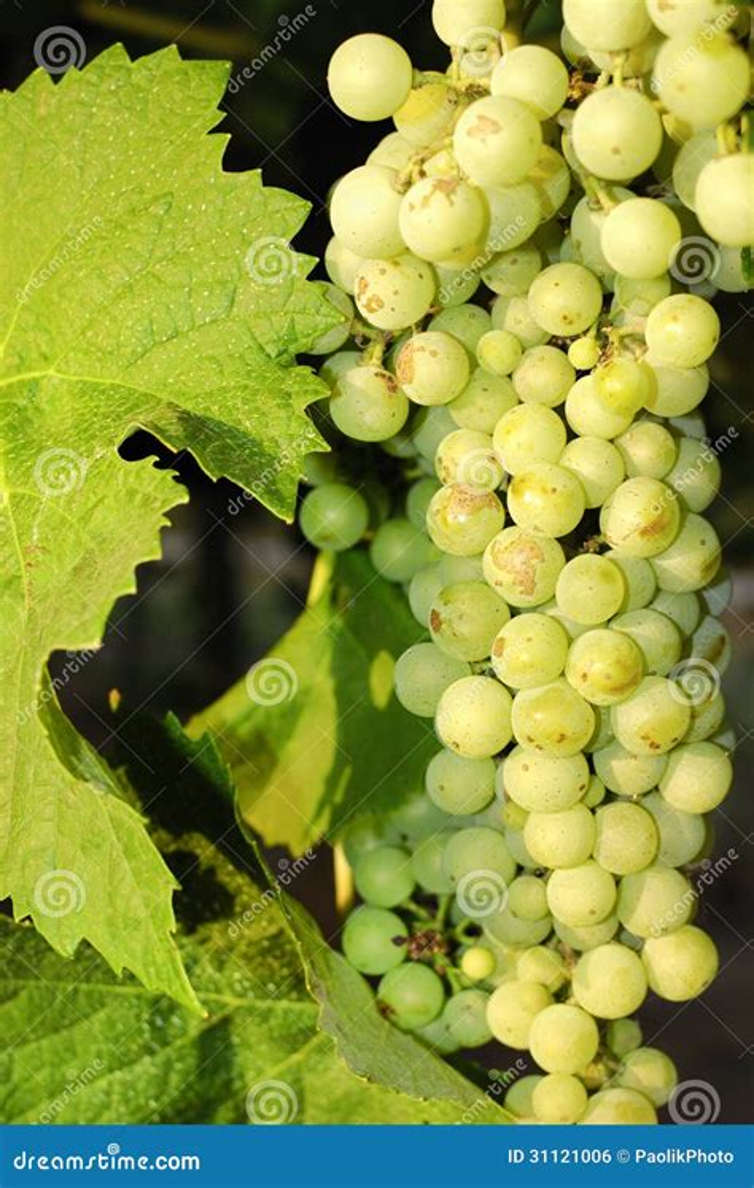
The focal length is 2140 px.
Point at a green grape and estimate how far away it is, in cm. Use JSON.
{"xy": [368, 212], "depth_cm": 35.9}
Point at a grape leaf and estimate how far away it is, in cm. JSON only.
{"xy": [325, 713], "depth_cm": 45.3}
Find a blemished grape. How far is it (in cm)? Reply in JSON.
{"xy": [369, 77], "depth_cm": 35.5}
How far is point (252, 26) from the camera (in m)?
0.409
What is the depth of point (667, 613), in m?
0.381
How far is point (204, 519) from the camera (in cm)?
43.6
